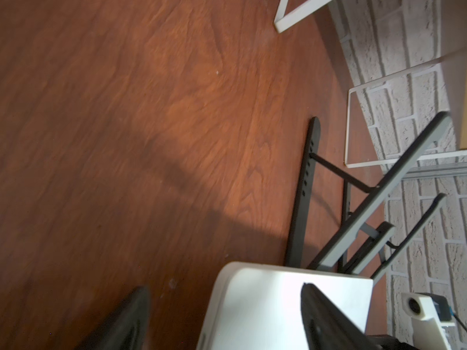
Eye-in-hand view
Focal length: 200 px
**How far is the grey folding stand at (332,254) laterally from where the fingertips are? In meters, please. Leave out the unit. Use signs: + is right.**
0.101

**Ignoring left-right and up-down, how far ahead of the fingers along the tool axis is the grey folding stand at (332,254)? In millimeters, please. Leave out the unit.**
74

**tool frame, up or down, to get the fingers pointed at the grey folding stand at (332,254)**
down

